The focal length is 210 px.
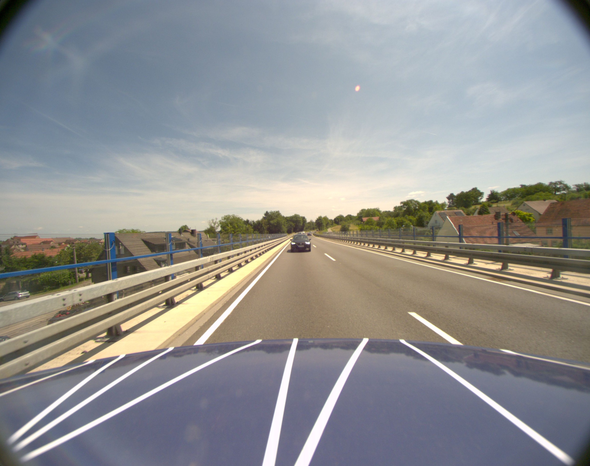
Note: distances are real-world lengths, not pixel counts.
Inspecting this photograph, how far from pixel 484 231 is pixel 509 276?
45.7 metres

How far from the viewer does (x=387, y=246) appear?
15.3 m

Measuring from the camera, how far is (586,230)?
39989 millimetres

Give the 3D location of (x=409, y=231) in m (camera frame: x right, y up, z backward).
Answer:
(37.61, 1.14, -68.87)

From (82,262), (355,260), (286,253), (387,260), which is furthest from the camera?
(82,262)

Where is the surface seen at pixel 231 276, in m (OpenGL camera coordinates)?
(-2.52, -1.60, -8.05)

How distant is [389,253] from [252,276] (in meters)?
10.0

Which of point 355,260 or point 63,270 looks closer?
point 355,260

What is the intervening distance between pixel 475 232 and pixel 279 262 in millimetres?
45826

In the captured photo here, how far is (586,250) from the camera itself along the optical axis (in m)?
21.4

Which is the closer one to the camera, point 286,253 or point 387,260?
point 387,260

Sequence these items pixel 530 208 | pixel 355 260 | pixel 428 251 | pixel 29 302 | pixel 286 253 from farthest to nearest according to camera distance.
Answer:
pixel 530 208
pixel 29 302
pixel 286 253
pixel 355 260
pixel 428 251

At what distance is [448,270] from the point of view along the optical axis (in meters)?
8.35

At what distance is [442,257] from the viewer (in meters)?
10.8

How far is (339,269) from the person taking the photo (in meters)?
9.42

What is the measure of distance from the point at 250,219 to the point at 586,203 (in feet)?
279

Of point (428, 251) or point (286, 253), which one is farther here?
point (286, 253)

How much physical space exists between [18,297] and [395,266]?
64.0 meters

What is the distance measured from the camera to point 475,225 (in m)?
41.7

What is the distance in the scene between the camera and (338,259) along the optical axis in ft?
42.0

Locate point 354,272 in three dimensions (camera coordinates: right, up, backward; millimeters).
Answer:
(2440, -1550, -8729)

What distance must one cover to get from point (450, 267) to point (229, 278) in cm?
896

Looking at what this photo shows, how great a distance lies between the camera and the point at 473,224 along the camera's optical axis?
138 feet
